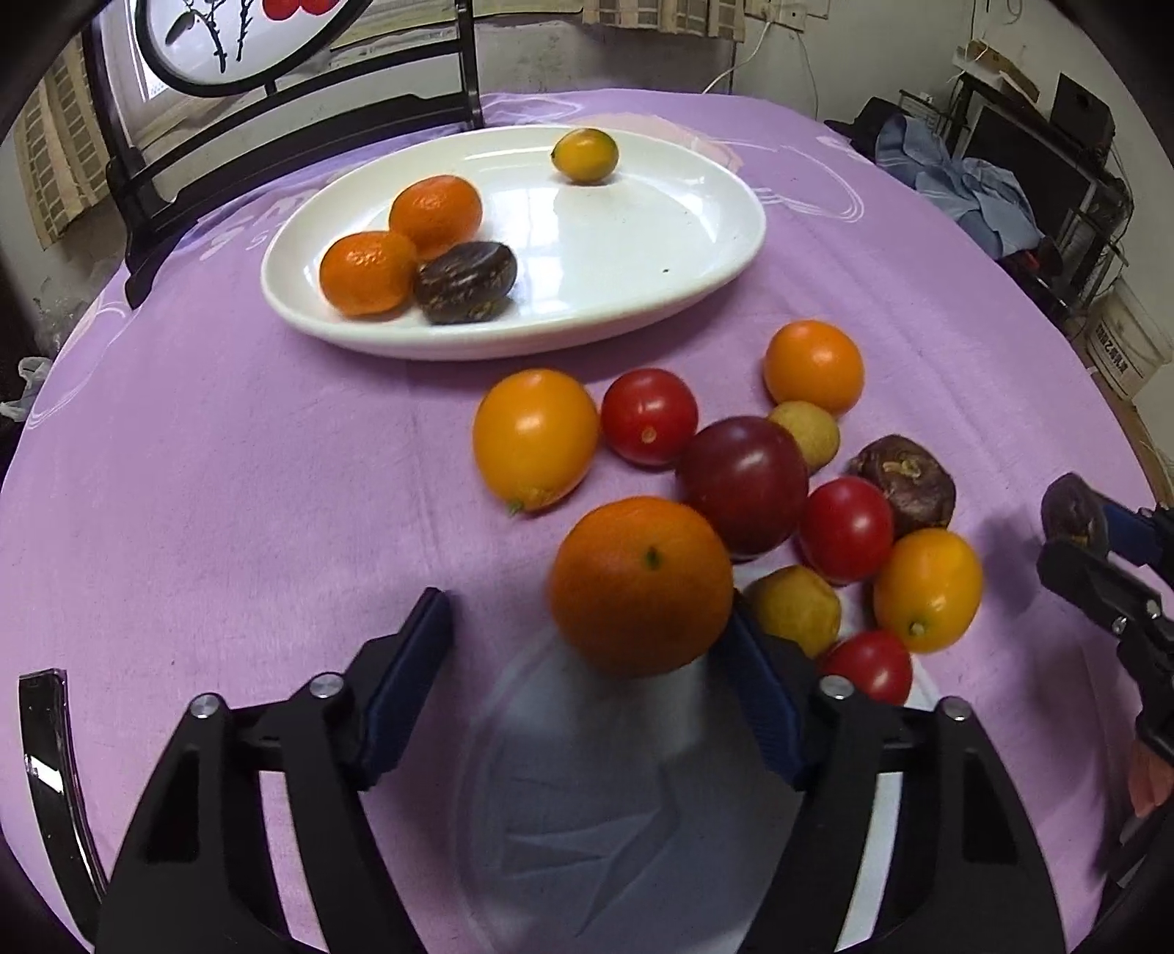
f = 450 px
Q1. If you moved straight from the lens to each object at the same pace, which trip, to the orange at [642, 577] or the yellow fruit at [585, 157], would be slower?
A1. the yellow fruit

Q2. Does the yellow fruit at [585, 157] fail to be farther from the lens than the orange at [642, 577]?
A2. no

Q3. Sorting the yellow fruit at [585, 157] and the red tomato at [650, 409] by pixel row counted from the top, smallest first, which ends up first in the list: the yellow fruit at [585, 157] or the red tomato at [650, 409]?
A3. the yellow fruit

